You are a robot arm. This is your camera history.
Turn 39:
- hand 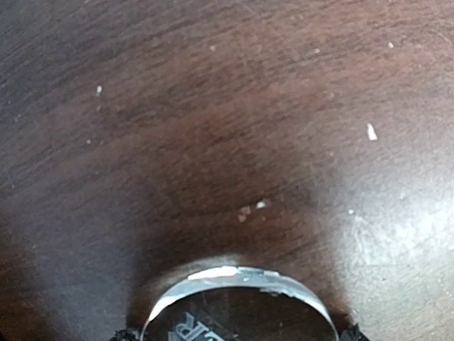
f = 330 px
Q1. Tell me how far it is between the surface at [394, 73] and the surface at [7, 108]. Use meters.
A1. 0.108 metres

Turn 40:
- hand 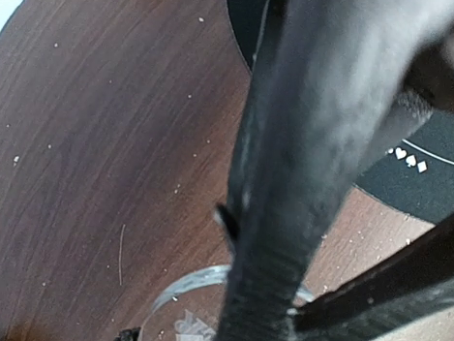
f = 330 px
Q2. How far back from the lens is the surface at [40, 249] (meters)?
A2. 0.295 metres

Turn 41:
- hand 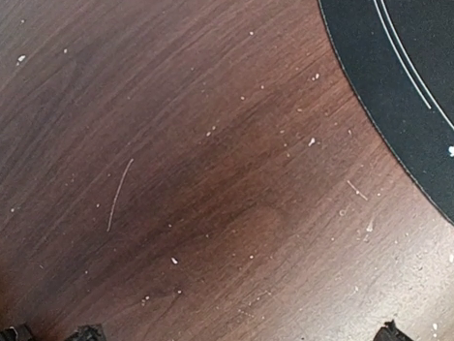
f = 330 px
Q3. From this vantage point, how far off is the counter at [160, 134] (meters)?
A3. 0.225 metres

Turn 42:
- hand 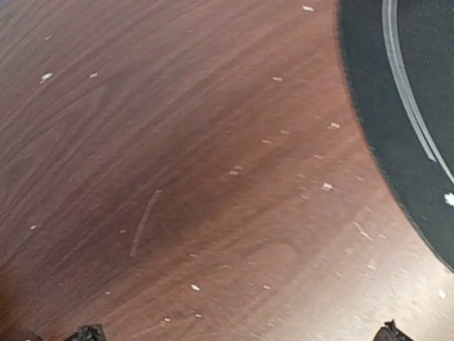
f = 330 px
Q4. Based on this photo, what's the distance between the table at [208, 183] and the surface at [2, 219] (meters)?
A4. 0.199 metres

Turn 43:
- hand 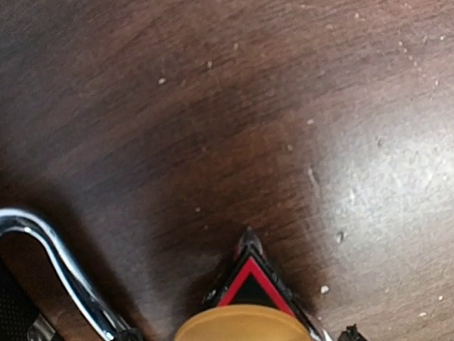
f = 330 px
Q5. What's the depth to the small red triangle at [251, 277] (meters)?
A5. 0.089 metres

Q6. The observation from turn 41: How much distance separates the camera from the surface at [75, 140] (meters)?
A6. 0.235 metres

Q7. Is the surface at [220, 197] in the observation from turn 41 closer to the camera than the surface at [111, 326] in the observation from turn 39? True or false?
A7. false

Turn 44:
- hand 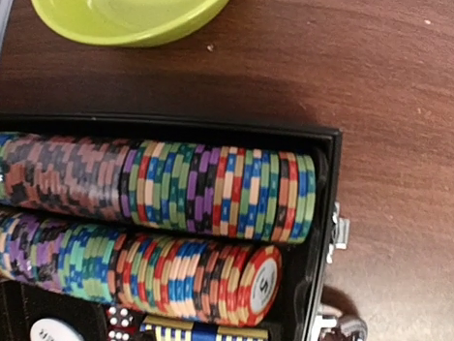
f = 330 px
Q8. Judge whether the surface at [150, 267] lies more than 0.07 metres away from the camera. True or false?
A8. true

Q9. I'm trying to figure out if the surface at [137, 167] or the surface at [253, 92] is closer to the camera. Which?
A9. the surface at [137, 167]

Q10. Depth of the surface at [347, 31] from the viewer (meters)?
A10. 0.160 metres

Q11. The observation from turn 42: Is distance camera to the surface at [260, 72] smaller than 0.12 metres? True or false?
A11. false

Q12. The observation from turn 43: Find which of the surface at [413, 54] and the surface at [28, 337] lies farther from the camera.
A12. the surface at [28, 337]

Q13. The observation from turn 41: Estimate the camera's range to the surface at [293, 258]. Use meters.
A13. 0.201 metres

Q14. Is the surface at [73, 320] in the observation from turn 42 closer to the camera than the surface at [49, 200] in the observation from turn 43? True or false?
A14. false

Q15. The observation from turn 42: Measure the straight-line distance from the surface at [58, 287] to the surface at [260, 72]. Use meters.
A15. 0.244 metres

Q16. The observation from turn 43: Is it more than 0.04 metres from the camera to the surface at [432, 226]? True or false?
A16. true

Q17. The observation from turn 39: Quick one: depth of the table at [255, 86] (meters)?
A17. 0.077 metres

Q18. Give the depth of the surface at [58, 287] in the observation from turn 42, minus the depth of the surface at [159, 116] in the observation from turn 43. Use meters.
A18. 0.148 metres

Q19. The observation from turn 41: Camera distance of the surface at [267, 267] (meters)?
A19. 0.203 metres

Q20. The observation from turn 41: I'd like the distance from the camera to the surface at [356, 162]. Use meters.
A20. 0.204 metres

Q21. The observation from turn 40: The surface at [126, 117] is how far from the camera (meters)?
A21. 0.289 metres

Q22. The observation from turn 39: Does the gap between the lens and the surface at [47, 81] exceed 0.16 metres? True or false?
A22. false

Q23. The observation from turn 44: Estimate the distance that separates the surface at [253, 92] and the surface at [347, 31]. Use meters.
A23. 0.063 metres

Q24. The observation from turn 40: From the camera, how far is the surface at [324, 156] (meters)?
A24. 0.037 metres

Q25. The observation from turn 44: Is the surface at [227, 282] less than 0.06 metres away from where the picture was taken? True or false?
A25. false

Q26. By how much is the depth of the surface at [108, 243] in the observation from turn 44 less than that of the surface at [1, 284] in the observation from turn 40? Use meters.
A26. 0.165 metres

